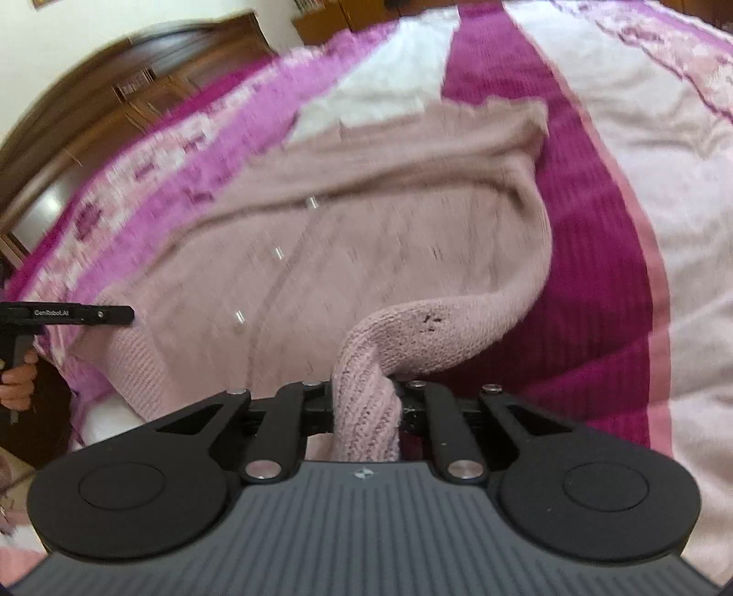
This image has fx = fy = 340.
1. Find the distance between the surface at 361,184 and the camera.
I'd say 32.0 cm.
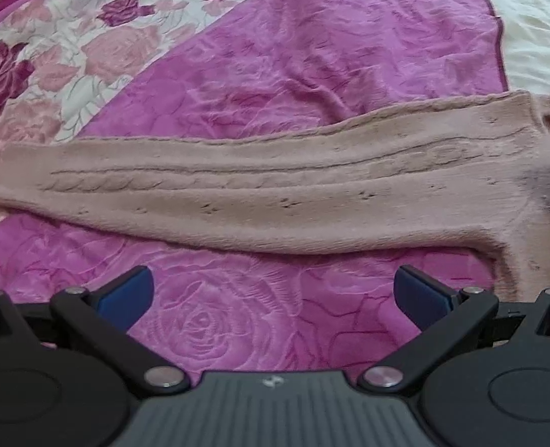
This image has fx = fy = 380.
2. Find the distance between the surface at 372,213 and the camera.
I'd say 23.2 cm.
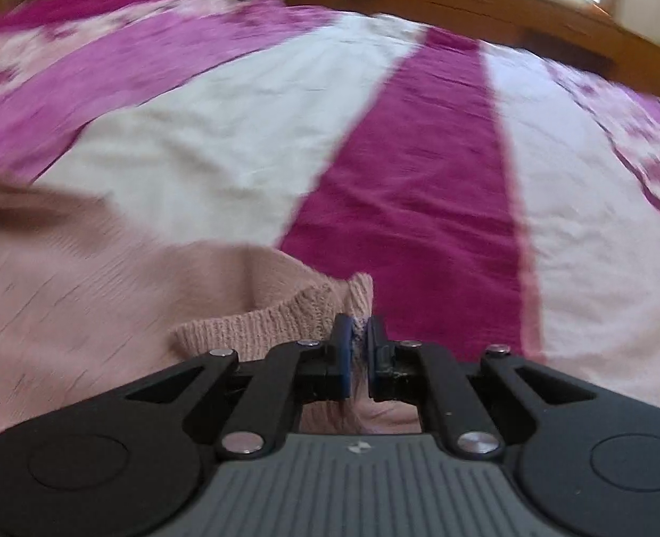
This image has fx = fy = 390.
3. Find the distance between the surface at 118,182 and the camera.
I'd say 33.1 cm.
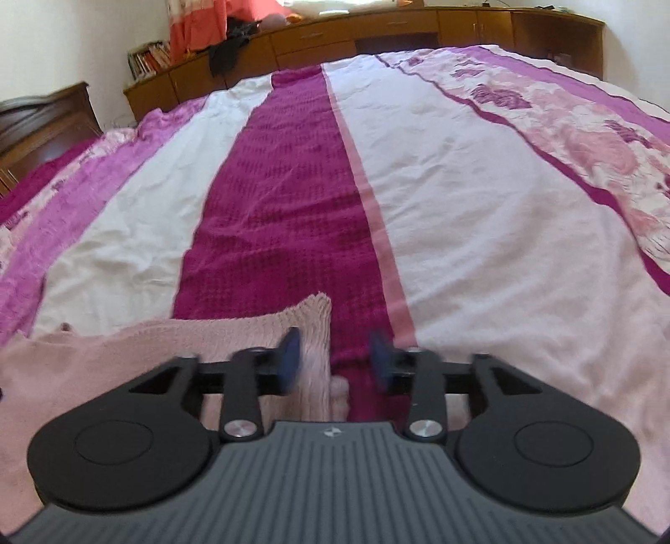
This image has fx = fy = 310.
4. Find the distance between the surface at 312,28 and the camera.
I'd say 165.5 cm.
